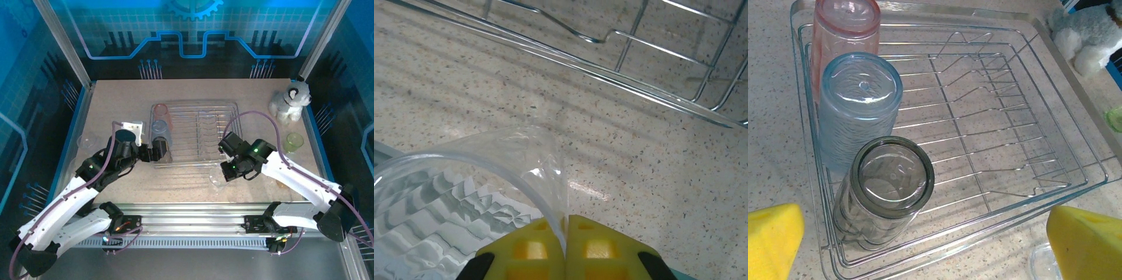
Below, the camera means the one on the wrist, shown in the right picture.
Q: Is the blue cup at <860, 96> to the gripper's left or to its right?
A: Left
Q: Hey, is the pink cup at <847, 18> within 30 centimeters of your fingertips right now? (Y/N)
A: Y
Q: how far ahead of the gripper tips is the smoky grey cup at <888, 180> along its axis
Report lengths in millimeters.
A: Around 69 millimeters
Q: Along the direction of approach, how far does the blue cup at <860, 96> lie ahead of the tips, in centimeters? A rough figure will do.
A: Around 12 centimeters
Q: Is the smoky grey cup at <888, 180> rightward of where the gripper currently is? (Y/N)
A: N
